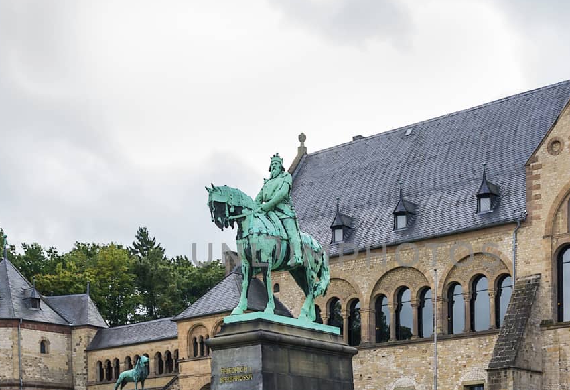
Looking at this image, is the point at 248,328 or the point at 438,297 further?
the point at 438,297

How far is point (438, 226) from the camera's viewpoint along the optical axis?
155 ft

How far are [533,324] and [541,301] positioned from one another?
1.16 metres

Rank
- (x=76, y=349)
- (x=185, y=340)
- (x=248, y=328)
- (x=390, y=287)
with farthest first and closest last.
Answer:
(x=76, y=349) > (x=185, y=340) > (x=390, y=287) > (x=248, y=328)

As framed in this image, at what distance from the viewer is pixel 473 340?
44575mm

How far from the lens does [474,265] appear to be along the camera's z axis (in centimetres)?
4535

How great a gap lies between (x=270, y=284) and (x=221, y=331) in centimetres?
129

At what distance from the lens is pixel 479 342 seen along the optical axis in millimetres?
44368

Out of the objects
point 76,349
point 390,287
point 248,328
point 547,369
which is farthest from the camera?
point 76,349

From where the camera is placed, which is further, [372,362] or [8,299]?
[8,299]

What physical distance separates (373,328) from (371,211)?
6.53 metres

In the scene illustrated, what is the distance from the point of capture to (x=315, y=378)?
18.7 meters

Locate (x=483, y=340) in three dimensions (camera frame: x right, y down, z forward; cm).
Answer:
(884, 644, 4421)

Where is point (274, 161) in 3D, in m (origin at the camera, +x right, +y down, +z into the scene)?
(-0.20, -0.67, 20.36)

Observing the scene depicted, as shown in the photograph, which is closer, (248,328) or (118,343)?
(248,328)

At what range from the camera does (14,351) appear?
217 ft

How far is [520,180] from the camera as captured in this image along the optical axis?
4584cm

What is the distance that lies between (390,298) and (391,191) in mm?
6590

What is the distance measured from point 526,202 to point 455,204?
4581 millimetres

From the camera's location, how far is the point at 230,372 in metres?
18.2

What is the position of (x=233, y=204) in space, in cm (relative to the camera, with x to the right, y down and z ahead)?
(-99, 18, 1963)

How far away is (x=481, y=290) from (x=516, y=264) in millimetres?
2559

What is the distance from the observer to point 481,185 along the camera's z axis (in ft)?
150
